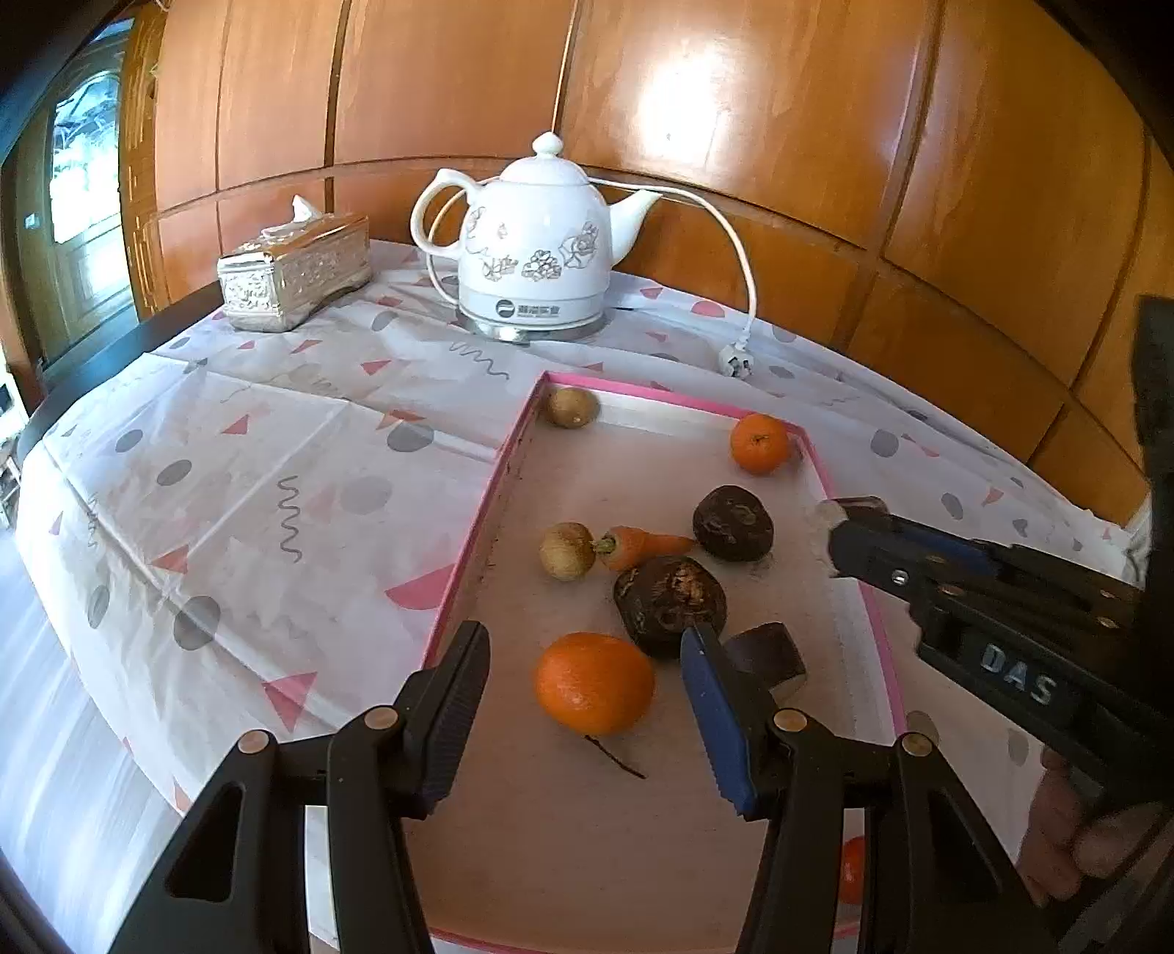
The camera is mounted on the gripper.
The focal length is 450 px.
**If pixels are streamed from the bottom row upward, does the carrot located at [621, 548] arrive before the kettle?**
yes

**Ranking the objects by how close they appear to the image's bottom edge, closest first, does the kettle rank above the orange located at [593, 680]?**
no

